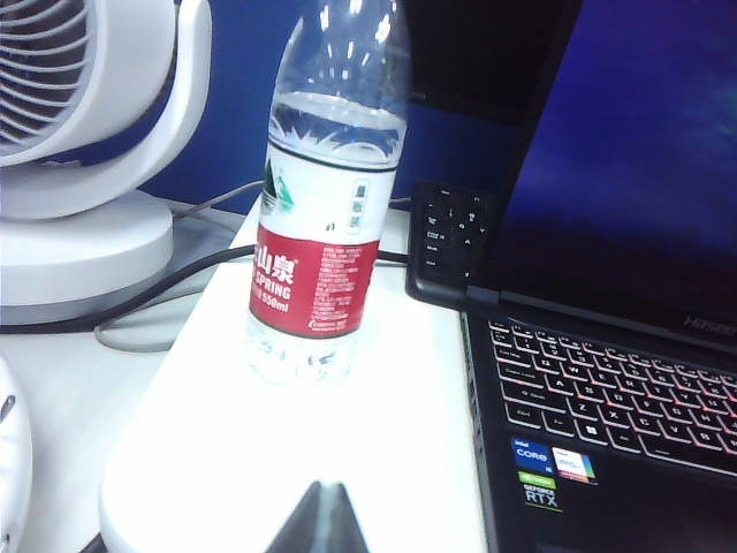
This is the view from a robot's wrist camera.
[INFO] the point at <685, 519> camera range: 23.9 centimeters
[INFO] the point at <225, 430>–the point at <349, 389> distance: 7.1 centimeters
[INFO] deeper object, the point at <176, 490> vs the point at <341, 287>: The point at <341, 287>
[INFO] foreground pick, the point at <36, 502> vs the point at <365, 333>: The point at <36, 502>
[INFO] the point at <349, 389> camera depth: 28.7 centimeters
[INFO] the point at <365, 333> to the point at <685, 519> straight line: 19.5 centimeters
